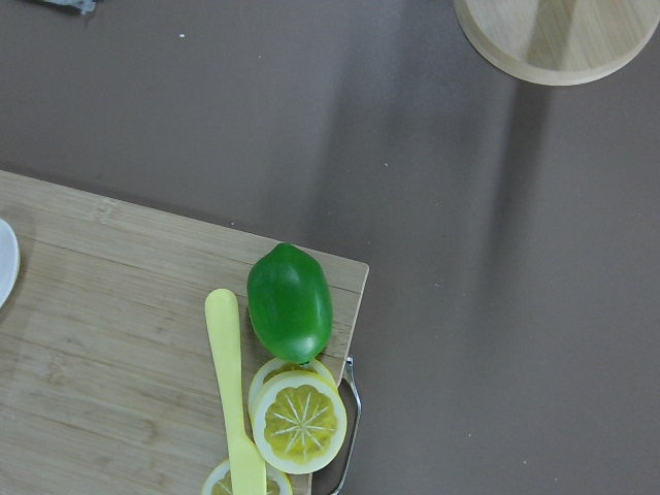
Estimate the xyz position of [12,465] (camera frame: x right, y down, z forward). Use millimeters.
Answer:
(-210, 146, 313)

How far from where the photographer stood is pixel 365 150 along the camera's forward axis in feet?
1.127

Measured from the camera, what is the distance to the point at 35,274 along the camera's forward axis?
32.9cm

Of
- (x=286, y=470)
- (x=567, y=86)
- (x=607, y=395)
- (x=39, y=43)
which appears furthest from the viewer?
(x=39, y=43)

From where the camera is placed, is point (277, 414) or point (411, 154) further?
point (411, 154)

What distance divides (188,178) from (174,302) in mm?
91

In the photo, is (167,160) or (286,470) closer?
(286,470)

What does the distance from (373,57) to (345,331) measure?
20.0 centimetres

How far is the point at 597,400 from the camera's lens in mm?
317

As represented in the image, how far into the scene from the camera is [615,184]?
0.332m

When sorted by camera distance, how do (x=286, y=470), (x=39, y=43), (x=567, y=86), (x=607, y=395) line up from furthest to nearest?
1. (x=39, y=43)
2. (x=567, y=86)
3. (x=607, y=395)
4. (x=286, y=470)

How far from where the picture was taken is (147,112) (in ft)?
1.162

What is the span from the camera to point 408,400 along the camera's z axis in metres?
0.323

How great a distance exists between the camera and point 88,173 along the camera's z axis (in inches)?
13.84

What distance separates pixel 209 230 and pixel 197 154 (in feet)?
0.206

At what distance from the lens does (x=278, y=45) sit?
355mm

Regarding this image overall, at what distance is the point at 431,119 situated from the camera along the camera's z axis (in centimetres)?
34.4

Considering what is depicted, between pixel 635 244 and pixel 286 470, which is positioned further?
pixel 635 244

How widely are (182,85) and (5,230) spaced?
157mm

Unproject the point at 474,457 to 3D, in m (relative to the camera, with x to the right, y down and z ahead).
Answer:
(0.097, 0.141, 0.317)

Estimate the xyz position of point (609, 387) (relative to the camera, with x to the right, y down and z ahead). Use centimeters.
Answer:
(18.7, 9.5, 31.8)

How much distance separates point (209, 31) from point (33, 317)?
9.51 inches

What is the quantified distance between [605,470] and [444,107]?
269 mm
